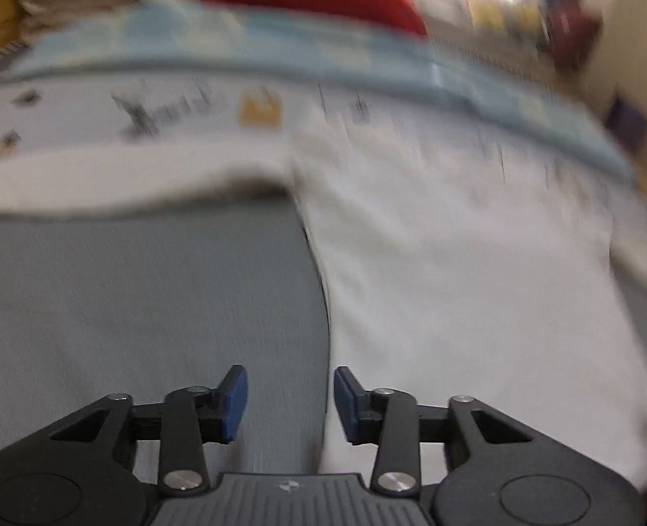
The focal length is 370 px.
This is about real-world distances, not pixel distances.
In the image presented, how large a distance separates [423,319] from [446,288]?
0.170ft

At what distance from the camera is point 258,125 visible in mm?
474

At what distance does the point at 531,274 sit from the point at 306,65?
1.841 feet

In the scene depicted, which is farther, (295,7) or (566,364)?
(295,7)

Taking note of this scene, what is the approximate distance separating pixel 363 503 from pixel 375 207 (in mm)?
361

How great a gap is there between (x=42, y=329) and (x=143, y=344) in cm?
9.1

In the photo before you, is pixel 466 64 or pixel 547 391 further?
pixel 466 64

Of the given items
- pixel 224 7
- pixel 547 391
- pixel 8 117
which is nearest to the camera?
pixel 547 391

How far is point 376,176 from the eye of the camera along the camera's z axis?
44.3 centimetres

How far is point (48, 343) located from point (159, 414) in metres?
0.210

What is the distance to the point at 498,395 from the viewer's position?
0.879 feet

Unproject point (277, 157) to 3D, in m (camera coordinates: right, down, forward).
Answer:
(-0.054, -0.127, 0.425)

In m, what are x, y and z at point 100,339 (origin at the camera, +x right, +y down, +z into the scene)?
(-0.165, 0.055, 0.229)

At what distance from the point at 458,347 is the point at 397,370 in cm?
6.6

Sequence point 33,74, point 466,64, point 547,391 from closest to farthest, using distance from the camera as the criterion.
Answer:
point 547,391 < point 33,74 < point 466,64

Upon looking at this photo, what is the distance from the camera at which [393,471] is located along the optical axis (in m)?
0.062

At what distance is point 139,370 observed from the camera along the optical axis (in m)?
0.223

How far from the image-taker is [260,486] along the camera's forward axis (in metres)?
0.057

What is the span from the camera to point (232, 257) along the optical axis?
310 millimetres

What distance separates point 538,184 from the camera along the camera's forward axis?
568 millimetres

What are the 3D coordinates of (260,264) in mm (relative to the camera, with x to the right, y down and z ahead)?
(-54, 1, 311)

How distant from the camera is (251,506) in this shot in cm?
5.1
